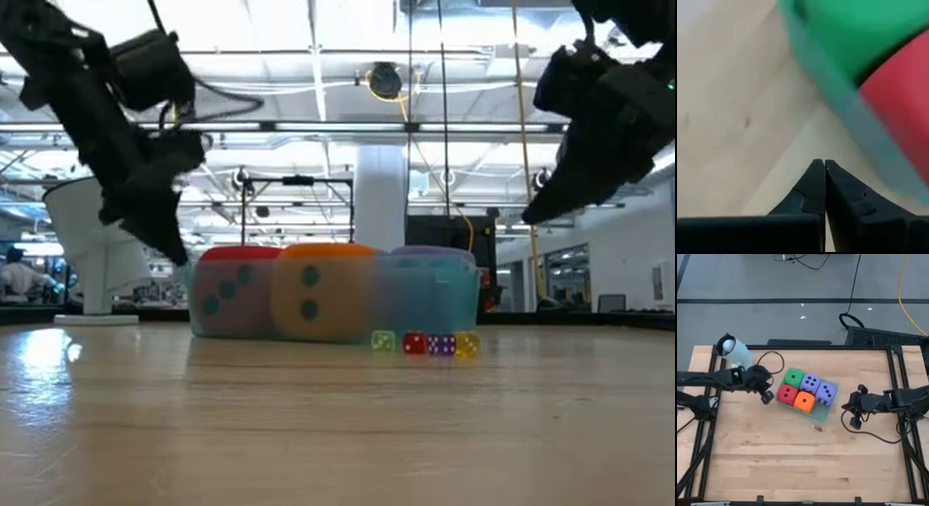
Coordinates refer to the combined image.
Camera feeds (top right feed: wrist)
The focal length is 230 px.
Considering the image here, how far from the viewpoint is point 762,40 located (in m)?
0.212

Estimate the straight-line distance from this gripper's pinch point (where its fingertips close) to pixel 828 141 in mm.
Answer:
78

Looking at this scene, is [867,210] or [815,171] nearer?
[867,210]

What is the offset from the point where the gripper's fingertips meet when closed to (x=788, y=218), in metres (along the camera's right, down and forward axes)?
(-0.012, -0.006, -0.074)

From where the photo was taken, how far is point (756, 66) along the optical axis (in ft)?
0.671

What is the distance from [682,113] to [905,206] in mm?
193

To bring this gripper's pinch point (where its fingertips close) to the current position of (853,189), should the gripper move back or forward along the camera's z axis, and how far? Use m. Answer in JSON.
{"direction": "back", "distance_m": 0.035}

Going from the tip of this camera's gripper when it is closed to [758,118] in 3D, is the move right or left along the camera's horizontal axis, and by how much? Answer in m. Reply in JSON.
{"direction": "left", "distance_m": 0.047}

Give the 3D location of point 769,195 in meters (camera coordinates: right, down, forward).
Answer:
(-0.024, 0.051, 0.165)

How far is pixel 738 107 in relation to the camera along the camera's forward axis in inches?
7.61

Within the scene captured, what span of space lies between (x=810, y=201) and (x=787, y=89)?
0.473ft

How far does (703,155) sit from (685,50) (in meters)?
0.101

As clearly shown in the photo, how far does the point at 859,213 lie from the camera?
60 millimetres

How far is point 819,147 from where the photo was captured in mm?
185

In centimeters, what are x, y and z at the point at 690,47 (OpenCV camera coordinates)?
(-10.4, -7.3, 20.8)

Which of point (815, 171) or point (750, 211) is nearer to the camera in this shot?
point (815, 171)

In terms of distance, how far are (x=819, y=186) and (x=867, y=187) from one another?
0.051 ft

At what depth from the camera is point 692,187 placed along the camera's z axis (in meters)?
0.167

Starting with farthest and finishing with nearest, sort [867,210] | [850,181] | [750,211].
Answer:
[750,211] → [850,181] → [867,210]

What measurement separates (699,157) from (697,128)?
0.082 ft

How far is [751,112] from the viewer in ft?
0.631

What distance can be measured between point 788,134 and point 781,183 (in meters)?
0.040

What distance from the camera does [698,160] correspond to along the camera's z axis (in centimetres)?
17.5

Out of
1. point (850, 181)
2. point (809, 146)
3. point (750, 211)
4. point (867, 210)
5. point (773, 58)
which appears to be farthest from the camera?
point (773, 58)

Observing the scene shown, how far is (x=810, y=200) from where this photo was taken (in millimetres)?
67

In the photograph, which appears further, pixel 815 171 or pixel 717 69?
pixel 717 69

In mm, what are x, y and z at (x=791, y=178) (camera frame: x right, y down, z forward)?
(-9, 41, 173)
